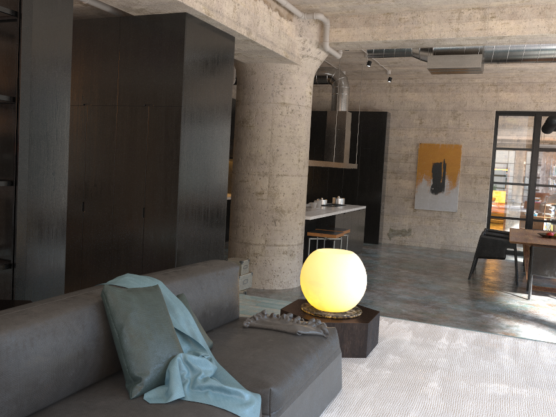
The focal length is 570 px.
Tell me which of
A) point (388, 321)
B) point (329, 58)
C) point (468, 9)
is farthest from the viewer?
point (329, 58)

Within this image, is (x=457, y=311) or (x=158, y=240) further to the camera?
(x=457, y=311)

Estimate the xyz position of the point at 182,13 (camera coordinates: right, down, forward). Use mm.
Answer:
(-863, -1772, 5122)

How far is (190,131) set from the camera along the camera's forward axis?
5.35 metres

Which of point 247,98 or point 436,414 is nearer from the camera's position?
point 436,414

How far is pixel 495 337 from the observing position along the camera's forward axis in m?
4.43

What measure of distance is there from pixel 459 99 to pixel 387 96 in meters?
1.59

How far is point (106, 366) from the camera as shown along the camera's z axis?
2.16 m

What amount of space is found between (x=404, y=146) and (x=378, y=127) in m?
0.79

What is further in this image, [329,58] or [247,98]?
[329,58]

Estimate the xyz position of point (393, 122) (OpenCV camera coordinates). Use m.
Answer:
(2.67, -1.99, 13.25)

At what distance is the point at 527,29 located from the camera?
6.58 m

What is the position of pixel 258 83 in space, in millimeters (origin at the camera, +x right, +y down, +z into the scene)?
(-257, -1669, 7564)

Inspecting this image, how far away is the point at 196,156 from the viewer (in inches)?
216

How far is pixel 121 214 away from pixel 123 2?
6.40ft

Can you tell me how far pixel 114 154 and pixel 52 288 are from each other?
6.60ft

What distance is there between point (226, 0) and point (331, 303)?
327cm

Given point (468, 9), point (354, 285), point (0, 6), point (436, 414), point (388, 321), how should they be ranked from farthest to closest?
point (468, 9), point (388, 321), point (354, 285), point (0, 6), point (436, 414)

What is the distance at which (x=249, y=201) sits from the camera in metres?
7.70

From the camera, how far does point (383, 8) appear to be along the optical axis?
6978 millimetres

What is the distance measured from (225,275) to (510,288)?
698 cm

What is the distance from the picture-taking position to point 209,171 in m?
5.76

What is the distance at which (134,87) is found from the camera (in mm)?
5357
